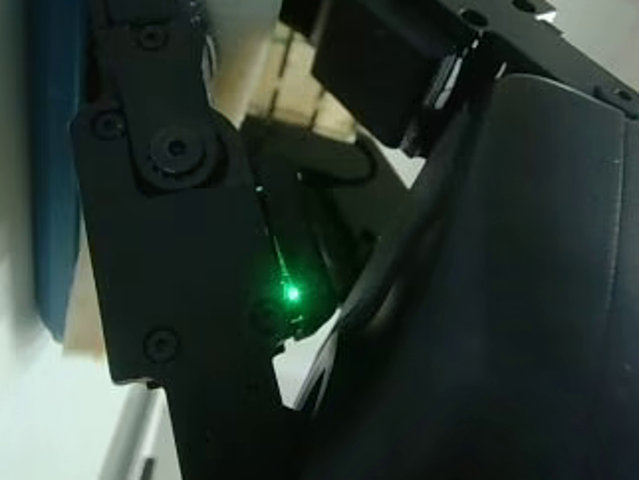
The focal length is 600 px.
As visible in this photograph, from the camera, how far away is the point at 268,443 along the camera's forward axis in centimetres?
7.1

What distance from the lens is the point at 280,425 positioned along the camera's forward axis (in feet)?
0.23

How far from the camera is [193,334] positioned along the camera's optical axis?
0.243 ft

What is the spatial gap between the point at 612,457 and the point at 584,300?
1.4cm

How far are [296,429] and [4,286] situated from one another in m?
0.11

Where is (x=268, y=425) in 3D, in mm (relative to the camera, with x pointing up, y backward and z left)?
(-22, -72, 6)

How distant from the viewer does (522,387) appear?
0.176 ft

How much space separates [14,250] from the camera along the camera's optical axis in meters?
0.15

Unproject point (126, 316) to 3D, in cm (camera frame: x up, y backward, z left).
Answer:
(-0.9, -7.5, 2.4)

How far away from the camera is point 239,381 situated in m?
0.07

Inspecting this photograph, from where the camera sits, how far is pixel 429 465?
0.175ft

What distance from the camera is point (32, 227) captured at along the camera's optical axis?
6.10 inches

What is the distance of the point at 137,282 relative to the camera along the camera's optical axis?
0.07 metres

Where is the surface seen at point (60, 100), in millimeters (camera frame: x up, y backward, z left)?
(29, -122, 54)
